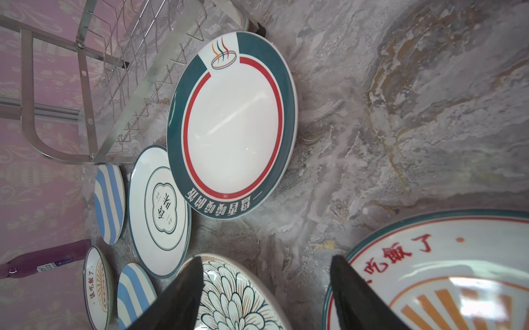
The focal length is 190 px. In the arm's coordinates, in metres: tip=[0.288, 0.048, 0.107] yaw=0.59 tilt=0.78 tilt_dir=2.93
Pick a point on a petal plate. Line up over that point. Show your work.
Petal plate: pixel (237, 297)
Going straight down, the gripper lands at: (322, 223)
Offset right in the image: about -0.102 m
Offset up in the image: about -0.093 m
Image right, in the arm's axes = (cos(yaw), sin(yaw)) = (cos(0.59), sin(0.59)) = (0.831, 0.556)
Image up, in the arm's axes = (-sin(yaw), cos(yaw)) = (-0.556, 0.831)
Move = offset right * image right + offset up * image up = -0.102 * (0.831, 0.556) + (-0.093) * (-0.556, 0.831) = (-0.033, -0.134) m
Target = tip + move = (0.288, 0.048) + (-0.033, -0.134) = (0.255, -0.086) m
Distance to move = sqrt((-0.033)^2 + (-0.134)^2) = 0.138 m
Already lined up (within 0.02 m)? 0.138 >= 0.02, so no
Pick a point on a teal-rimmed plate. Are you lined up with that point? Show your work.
Teal-rimmed plate: pixel (231, 125)
Going straight down, the gripper lands at: (322, 223)
Offset right in the image: about -0.117 m
Offset up in the image: about 0.104 m
Image right, in the arm's axes = (cos(yaw), sin(yaw)) = (cos(0.59), sin(0.59)) = (0.831, 0.556)
Image up, in the arm's axes = (-sin(yaw), cos(yaw)) = (-0.556, 0.831)
Move = offset right * image right + offset up * image up = -0.117 * (0.831, 0.556) + 0.104 * (-0.556, 0.831) = (-0.155, 0.021) m
Target = tip + move = (0.288, 0.048) + (-0.155, 0.021) = (0.133, 0.069) m
Distance to move = sqrt((-0.155)^2 + 0.021^2) = 0.156 m
Lined up (within 0.02 m)? 0.156 >= 0.02, so no
